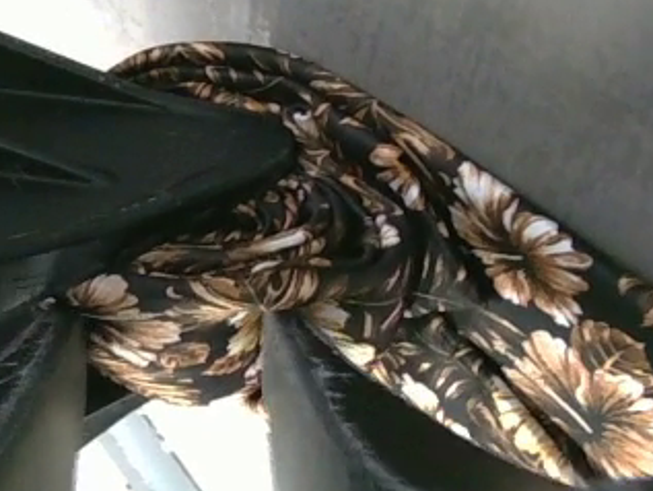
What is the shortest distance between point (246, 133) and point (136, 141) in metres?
0.018

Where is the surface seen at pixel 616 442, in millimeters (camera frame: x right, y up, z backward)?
(39, -27, -120)

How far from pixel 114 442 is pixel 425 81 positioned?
0.376m

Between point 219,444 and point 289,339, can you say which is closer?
point 289,339

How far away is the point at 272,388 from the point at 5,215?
0.051m

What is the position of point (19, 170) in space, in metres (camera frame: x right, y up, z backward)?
(-0.049, 0.012, -0.122)

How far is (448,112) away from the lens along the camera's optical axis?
0.123m

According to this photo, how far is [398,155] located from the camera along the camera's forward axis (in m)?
0.129

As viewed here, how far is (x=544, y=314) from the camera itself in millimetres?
121

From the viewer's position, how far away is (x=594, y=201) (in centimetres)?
11.1

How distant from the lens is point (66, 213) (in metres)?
0.118

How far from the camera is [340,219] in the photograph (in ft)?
0.427

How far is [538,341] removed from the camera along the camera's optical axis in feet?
0.407

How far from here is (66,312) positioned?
0.127 metres

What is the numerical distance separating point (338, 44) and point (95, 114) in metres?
0.043

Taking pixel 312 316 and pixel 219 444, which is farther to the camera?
pixel 219 444

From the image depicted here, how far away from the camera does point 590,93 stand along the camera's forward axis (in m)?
0.103

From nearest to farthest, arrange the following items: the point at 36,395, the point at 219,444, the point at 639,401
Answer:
the point at 36,395, the point at 639,401, the point at 219,444

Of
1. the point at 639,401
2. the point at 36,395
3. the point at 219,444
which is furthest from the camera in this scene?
the point at 219,444

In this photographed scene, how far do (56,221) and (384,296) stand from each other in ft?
0.177

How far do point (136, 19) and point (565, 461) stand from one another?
130 mm

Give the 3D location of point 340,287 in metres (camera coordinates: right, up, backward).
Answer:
(0.002, -0.007, -0.131)
